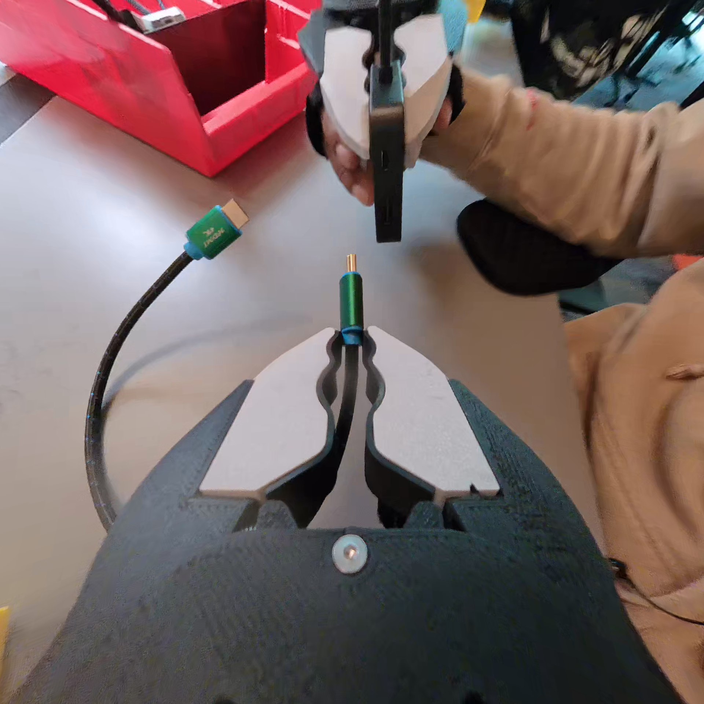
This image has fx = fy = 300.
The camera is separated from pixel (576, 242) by 331 mm.
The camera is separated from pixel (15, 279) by 221 mm.
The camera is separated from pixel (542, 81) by 683 mm.
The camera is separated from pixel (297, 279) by 269 mm.
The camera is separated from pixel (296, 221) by 297 mm.
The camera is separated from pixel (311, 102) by 184 mm.
